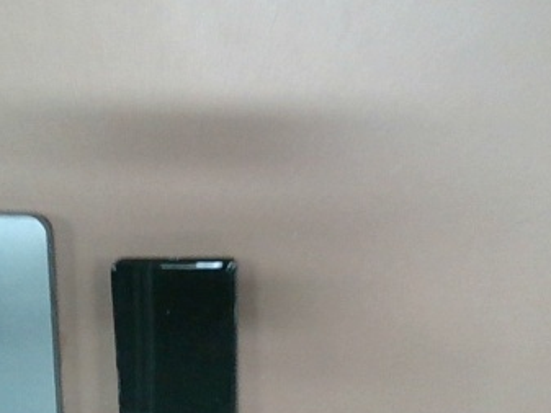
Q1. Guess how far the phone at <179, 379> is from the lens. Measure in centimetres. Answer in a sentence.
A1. The depth of the phone at <179, 379> is 37.1 centimetres.

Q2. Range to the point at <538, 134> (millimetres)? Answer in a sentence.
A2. The point at <538, 134> sits 357 millimetres from the camera.

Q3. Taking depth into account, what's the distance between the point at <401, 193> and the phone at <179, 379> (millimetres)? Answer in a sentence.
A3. The point at <401, 193> and the phone at <179, 379> are 170 millimetres apart.

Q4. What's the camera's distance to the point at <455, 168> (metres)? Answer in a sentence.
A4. Seen from the camera, the point at <455, 168> lies at a depth of 0.359 metres.

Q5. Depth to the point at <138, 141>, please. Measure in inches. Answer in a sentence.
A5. The distance between the lens and the point at <138, 141> is 13.7 inches.

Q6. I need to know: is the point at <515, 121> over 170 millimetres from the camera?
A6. yes

